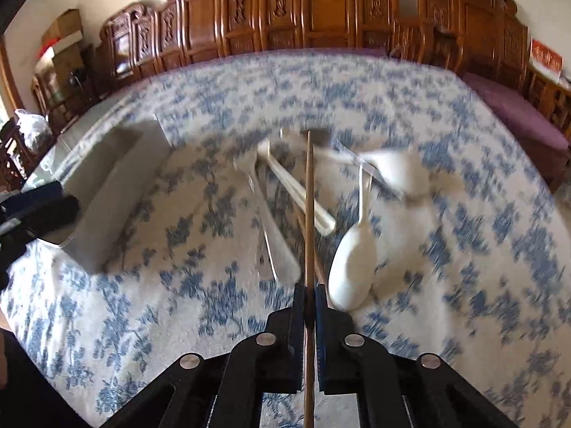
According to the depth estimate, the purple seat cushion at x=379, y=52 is 35 inches from the camera.
